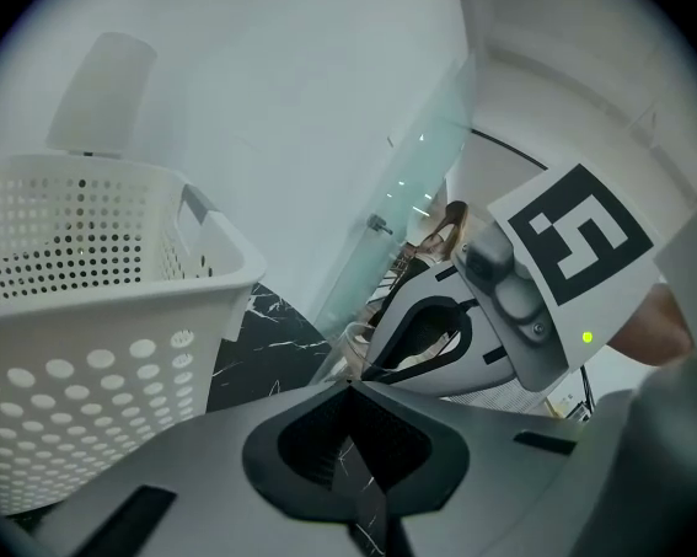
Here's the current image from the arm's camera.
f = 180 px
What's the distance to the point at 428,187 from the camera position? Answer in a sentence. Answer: It's 135.3 cm away.
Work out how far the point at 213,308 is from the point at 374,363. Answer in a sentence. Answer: It's about 11.7 cm.
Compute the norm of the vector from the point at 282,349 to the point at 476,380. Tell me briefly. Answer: Estimated: 31.3 cm.
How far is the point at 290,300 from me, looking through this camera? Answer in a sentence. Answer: The camera is 93.4 cm from the point at 290,300.
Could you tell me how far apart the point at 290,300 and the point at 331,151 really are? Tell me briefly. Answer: Somewhere around 71.0 cm.
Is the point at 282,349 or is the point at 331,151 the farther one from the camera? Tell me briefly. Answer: Probably the point at 331,151.
